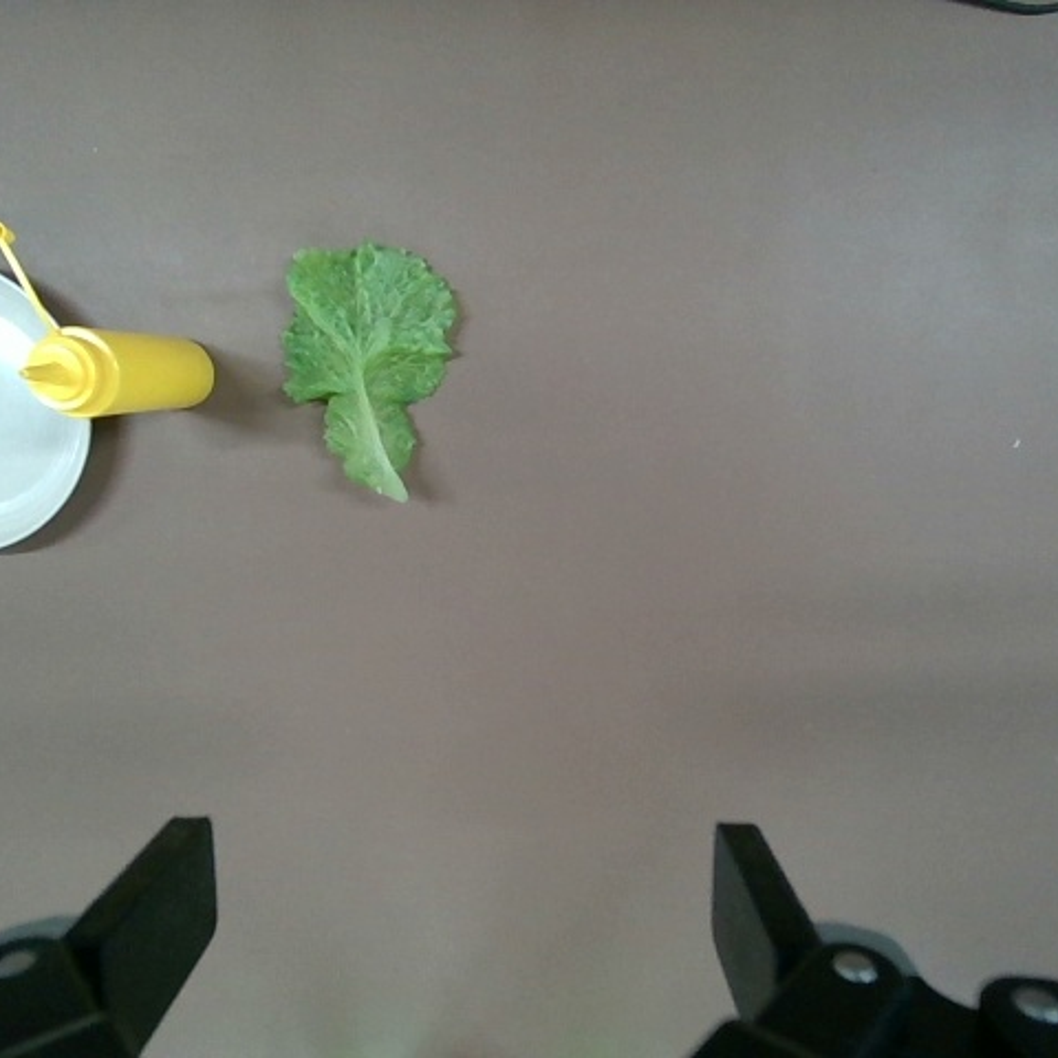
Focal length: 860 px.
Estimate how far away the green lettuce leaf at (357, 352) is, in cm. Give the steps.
True size ≈ 13.8 cm
Endpoints: (329, 447), (389, 247)
Size in the image = √((389 - 329)² + (447 - 247)²) = 209 px
Distance from the camera = focal length · true size / size in the image = 860 · 13.8 / 209 = 56.8 cm
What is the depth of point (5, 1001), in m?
0.099
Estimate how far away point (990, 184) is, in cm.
55.2
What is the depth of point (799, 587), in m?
0.598
